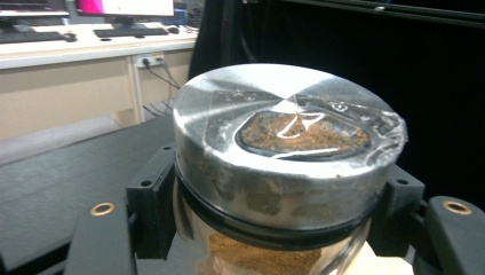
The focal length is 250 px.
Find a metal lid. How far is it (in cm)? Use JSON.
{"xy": [288, 174], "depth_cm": 5.7}
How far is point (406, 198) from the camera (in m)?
0.074
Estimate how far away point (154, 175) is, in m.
0.078
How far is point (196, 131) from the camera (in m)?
0.066
